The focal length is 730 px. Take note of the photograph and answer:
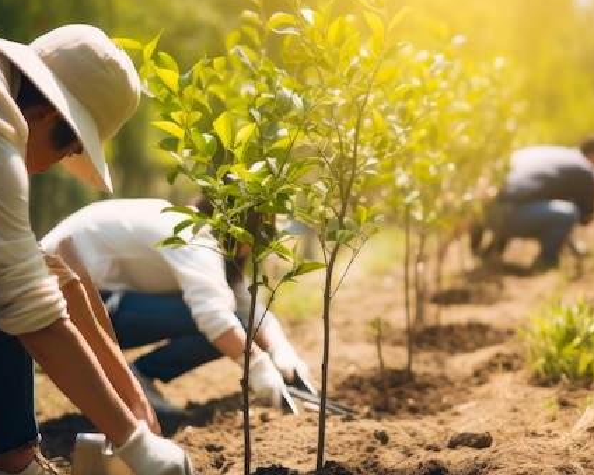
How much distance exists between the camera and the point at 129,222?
3405 mm

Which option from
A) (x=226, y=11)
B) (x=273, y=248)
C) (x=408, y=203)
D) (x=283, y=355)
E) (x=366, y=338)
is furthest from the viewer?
(x=226, y=11)

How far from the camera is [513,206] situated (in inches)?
270

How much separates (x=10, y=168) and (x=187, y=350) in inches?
77.9

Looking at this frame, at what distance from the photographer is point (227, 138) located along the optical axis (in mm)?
2029

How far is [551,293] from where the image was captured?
5502mm

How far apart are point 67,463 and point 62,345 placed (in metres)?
1.32

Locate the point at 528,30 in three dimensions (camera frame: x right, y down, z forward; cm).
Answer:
(650, -581, 2035)

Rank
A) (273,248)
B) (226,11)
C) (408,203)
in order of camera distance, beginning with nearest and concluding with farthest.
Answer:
(273,248) → (408,203) → (226,11)

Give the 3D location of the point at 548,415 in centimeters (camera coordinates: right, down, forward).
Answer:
(102, 72, 294)

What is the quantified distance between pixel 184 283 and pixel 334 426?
2.87 ft

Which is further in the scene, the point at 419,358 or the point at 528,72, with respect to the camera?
the point at 528,72

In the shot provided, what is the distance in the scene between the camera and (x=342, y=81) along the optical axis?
229 cm

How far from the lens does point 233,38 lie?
7.49 ft

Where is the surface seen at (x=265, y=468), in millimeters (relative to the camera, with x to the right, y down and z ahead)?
(-105, 775, 2459)

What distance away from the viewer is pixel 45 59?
2083 millimetres

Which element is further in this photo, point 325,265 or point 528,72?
point 528,72

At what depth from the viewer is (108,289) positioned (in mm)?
3559

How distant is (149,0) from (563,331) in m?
11.1

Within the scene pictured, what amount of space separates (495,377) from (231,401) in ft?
4.42

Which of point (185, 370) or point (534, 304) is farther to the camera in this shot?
point (534, 304)

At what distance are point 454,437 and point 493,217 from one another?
4.41 meters

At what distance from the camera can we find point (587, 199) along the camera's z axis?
23.0ft
